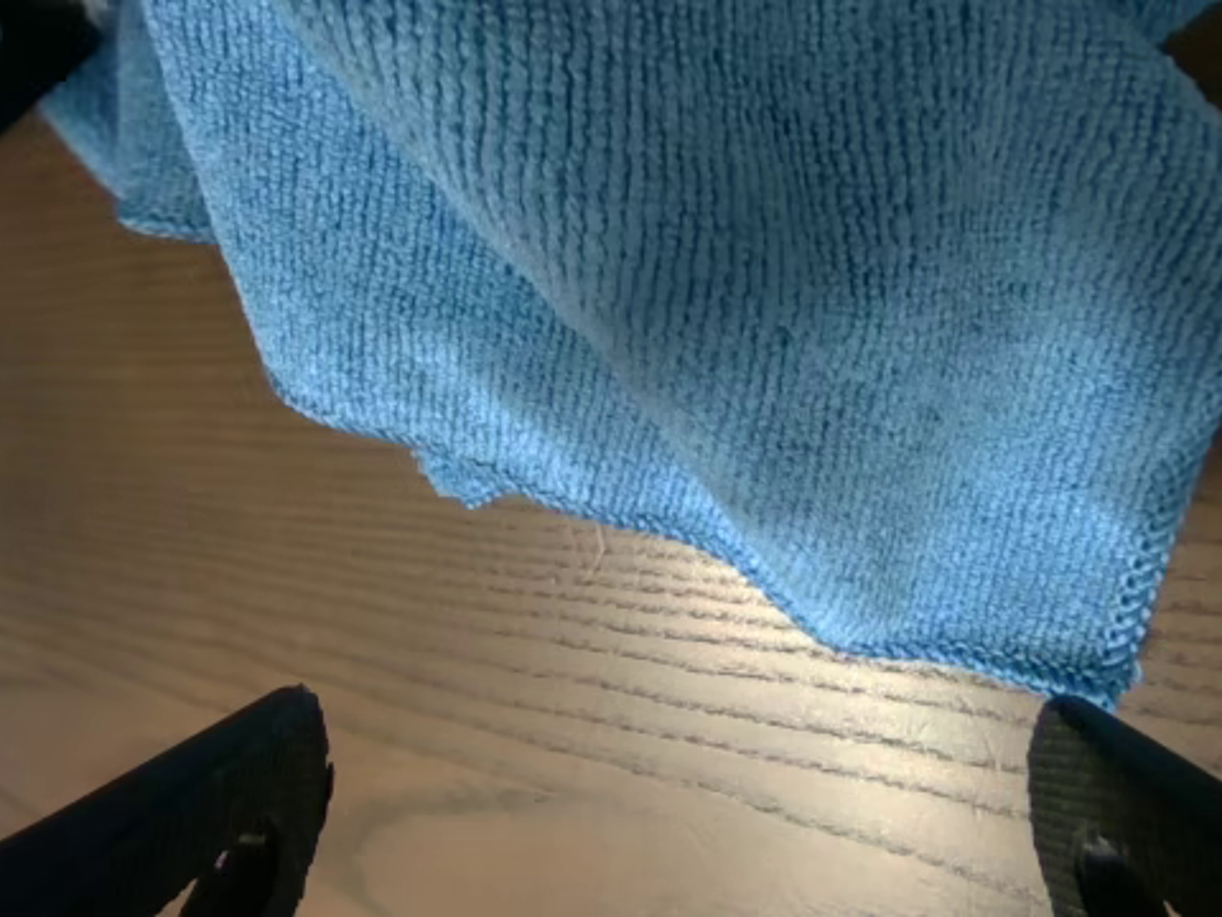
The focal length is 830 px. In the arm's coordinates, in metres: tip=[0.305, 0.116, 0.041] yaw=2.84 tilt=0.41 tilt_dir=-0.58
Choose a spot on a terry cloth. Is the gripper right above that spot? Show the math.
Terry cloth: at (787, 278)
Spot straight below the gripper: (762, 614)
Error right in the image ≈ 0.005 m
Error up in the image ≈ 0.052 m
Image right, in the arm's axes = (cos(yaw), sin(yaw)) = (cos(2.84), sin(2.84)) = (-0.955, 0.297)
Image up, in the arm's axes = (-sin(yaw), cos(yaw)) = (-0.297, -0.955)
Move = error right × image right + error up × image up = 0.005 × (-0.955, 0.297) + 0.052 × (-0.297, -0.955) = (-0.020, -0.048) m
Goal = tip + move = (0.305, 0.116) + (-0.020, -0.048) = (0.285, 0.068) m
Length of the move = √((-0.020)² + (-0.048)²) = 0.052 m
Lined up (within 0.02 m)? 0.052 ≥ 0.02, so no
